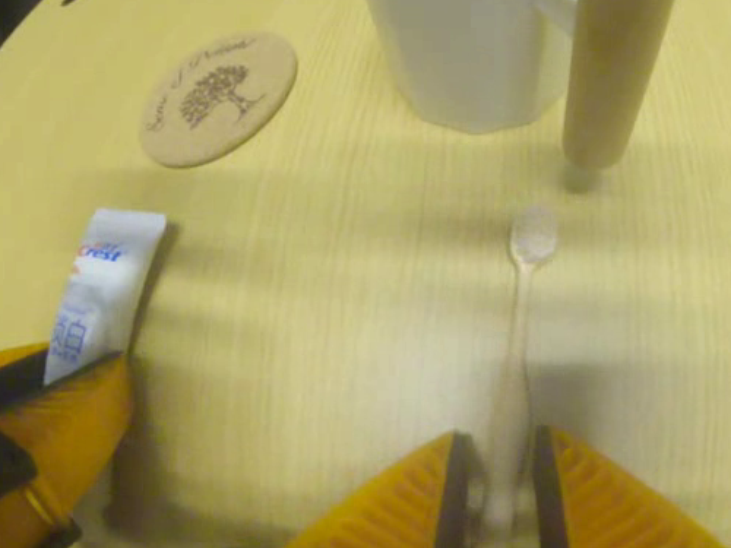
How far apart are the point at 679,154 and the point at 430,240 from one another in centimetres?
11.6

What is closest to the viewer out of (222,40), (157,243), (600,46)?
(600,46)

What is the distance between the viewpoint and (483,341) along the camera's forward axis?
0.162 meters

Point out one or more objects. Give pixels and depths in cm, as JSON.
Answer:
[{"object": "wooden peg handle", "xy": [614, 57], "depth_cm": 9.6}, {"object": "pale toothbrush", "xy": [521, 309], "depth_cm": 16.1}]

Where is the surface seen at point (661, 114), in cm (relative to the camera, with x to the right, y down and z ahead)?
(12.8, -8.3, 16.7)

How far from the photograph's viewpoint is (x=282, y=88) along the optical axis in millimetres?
221

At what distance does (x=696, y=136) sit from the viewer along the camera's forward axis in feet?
0.522

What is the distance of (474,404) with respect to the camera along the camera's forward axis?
0.511ft

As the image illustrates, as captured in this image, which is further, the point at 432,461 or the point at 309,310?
the point at 309,310

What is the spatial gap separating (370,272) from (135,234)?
11.7 centimetres

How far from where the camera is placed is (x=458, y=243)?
175mm

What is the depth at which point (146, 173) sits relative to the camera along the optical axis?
233 millimetres

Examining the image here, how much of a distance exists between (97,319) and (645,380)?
225mm

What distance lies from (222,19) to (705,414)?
1.187 feet

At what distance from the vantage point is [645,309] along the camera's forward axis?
0.483ft

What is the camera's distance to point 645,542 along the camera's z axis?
0.072 m

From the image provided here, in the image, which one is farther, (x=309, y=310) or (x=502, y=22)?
(x=309, y=310)

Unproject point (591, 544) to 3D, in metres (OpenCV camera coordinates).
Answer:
(0.043, 0.068, 0.077)
